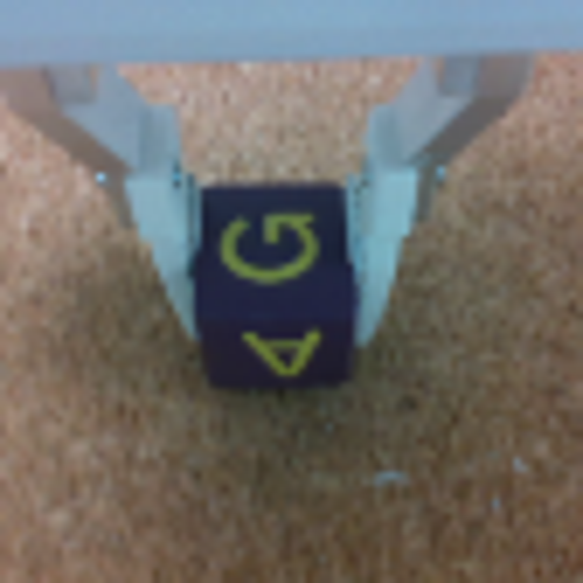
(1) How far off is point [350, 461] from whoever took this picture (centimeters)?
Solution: I'd estimate 16.9 cm.
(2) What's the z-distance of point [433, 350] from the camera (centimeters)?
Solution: Estimated at 18.4 cm.
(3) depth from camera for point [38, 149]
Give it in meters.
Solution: It's 0.210 m away.
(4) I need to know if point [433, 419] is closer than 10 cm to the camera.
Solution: Nope
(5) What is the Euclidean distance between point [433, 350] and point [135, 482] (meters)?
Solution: 0.079 m or so.
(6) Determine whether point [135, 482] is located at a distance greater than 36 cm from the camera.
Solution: Nope
